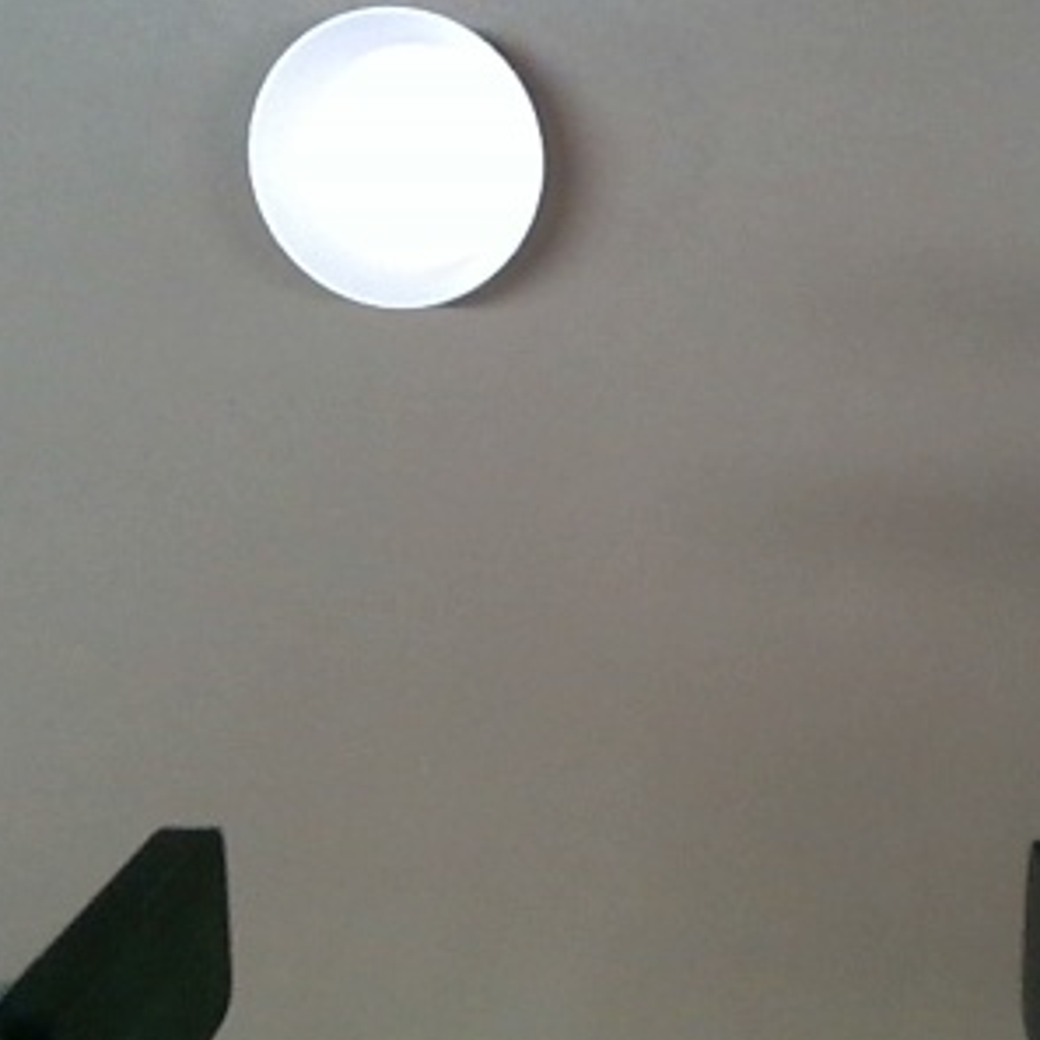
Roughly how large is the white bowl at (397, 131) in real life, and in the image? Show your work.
Real span: about 12.2 cm
Edge pixels: (397, 8), (397, 306)
Span in pixels = 306 - 8 = 298 px
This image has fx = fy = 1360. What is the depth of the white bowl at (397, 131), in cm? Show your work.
Distance from the camera = focal length * real span / span in pixels = 1360 * 12.2 / 298 = 55.7 cm
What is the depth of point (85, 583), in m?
0.64
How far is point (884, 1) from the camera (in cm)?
57.1
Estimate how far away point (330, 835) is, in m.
0.66
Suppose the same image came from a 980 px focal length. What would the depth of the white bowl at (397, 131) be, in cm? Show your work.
Distance from the camera = focal length * real span / span in pixels = 980 * 12.2 / 298 = 40.1 cm
